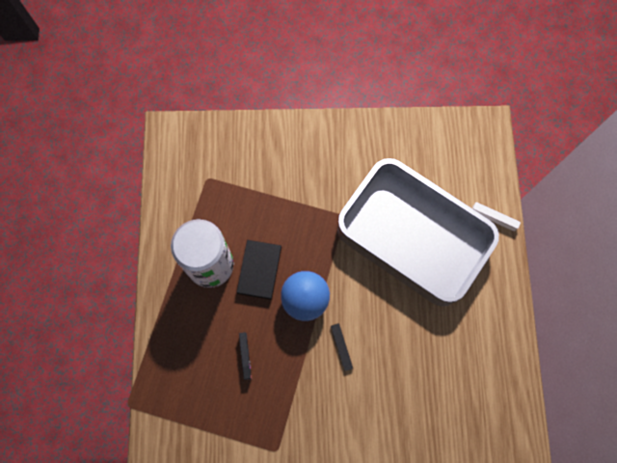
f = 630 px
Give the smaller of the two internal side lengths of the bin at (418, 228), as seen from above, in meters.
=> Approximately 0.121 m.
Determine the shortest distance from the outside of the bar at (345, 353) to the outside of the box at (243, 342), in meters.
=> Approximately 0.117 m.
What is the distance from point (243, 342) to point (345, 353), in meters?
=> Approximately 0.140 m.
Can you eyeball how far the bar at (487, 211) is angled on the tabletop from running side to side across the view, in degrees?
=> Approximately 26 degrees.
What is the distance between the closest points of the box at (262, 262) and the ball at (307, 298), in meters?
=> Approximately 0.016 m.
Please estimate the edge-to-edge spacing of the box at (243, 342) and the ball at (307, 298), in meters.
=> Approximately 0.062 m.
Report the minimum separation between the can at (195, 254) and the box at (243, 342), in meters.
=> Approximately 0.075 m.
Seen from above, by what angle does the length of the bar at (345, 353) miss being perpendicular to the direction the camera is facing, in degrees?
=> Approximately 73 degrees.
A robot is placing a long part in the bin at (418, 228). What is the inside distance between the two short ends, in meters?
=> Approximately 0.189 m.
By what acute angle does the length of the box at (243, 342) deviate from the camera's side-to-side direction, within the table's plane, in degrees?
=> Approximately 82 degrees.
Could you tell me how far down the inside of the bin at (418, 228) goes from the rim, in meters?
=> Approximately 0.039 m.
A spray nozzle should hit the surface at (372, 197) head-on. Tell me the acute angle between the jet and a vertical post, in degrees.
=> Approximately 0 degrees.
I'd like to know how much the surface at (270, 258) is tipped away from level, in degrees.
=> Approximately 0 degrees.
